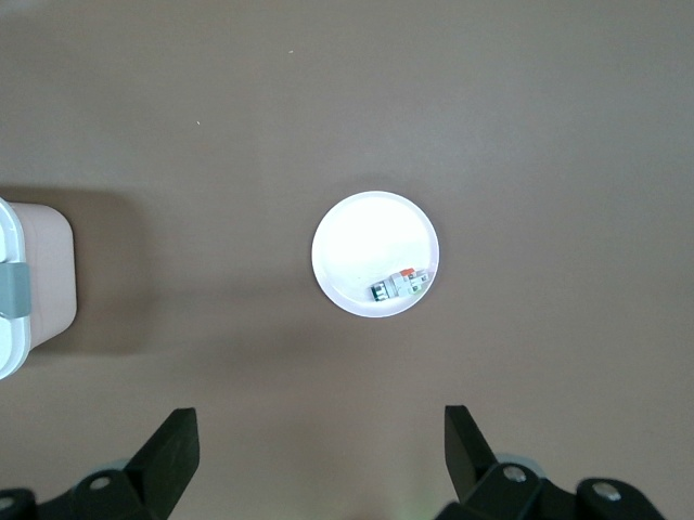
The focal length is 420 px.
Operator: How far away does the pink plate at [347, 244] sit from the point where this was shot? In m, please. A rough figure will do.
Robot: That's 0.62 m.
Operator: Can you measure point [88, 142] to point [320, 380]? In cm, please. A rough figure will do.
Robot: Somewhere around 50 cm.
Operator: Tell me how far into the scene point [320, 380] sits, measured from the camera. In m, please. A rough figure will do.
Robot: It's about 0.65 m away.
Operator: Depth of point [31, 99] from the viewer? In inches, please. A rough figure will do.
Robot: 24 in, roughly.
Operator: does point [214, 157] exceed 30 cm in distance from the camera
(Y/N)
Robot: Y
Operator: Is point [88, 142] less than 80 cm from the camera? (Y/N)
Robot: Y
